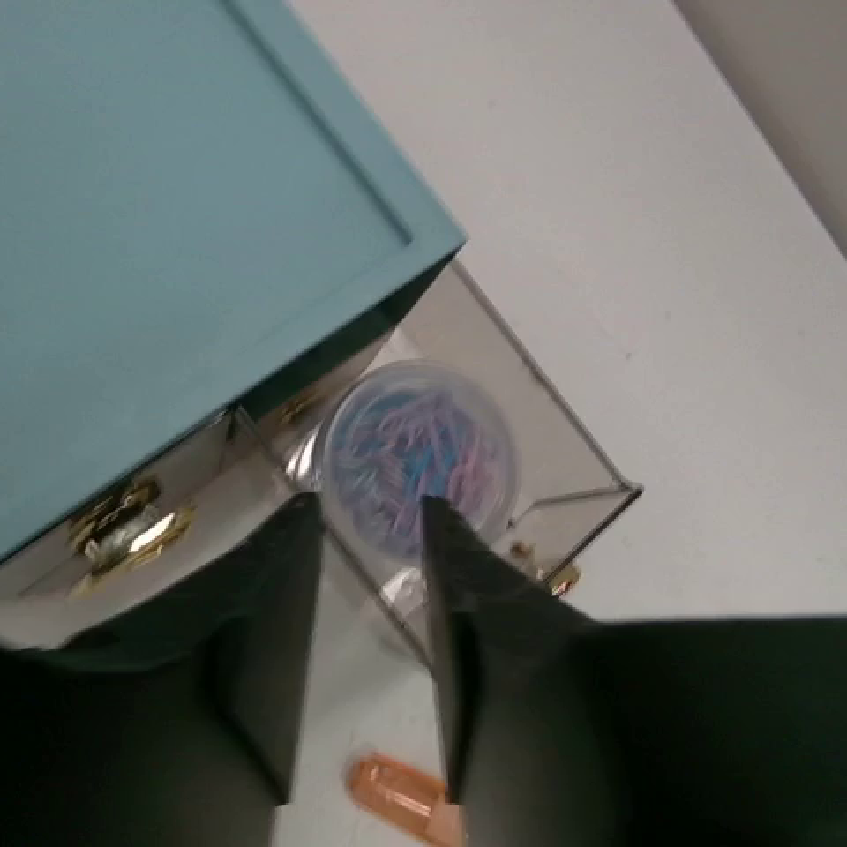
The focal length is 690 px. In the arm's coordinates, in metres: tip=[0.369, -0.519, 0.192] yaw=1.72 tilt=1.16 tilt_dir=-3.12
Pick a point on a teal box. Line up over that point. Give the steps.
Teal box: at (103, 210)
Going straight down, the gripper lands at: (331, 531)
Gap right in the image ≈ -0.063 m
Gap up in the image ≈ 0.075 m
Image right, in the arm's axes = (cos(yaw), sin(yaw)) = (cos(1.72), sin(1.72)) = (-0.149, 0.989)
Image up, in the arm's axes = (-sin(yaw), cos(yaw)) = (-0.989, -0.149)
Move = gap right · image right + gap up · image up = -0.063 · (-0.149, 0.989) + 0.075 · (-0.989, -0.149) = (-0.065, -0.073) m
New position = tip + move = (0.369, -0.519) + (-0.065, -0.073) = (0.304, -0.592) m
Length of the move = √((-0.065)² + (-0.073)²) = 0.098 m
Lined up before moving (within 0.02 m)? 0.098 ≥ 0.02, so no
